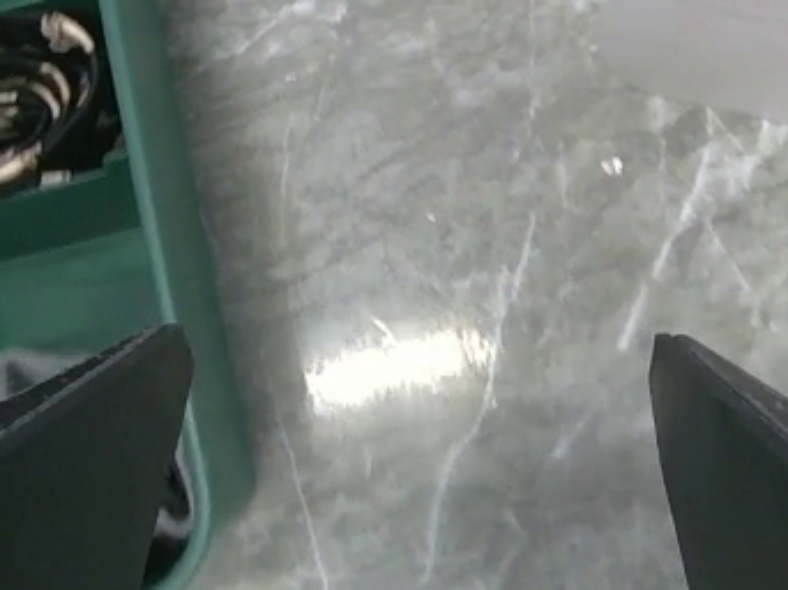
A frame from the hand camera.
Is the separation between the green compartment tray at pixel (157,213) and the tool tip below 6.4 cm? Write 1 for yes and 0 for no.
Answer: 0
